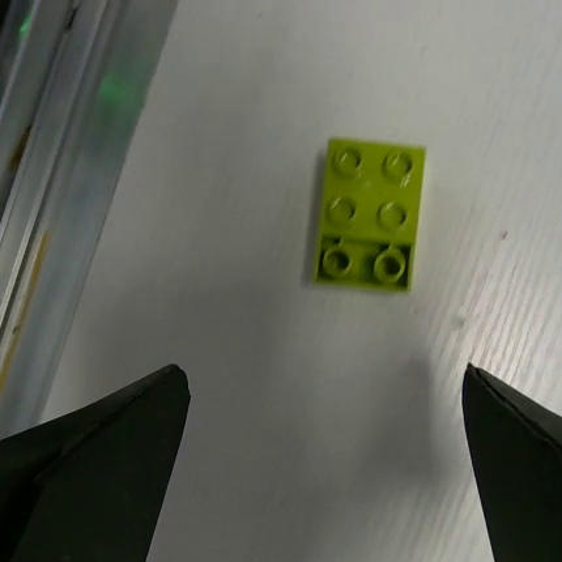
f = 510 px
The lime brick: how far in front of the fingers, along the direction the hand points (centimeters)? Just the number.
4.5
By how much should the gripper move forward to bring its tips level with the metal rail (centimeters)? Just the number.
7.1
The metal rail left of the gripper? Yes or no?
yes
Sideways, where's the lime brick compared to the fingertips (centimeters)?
right by 1.4
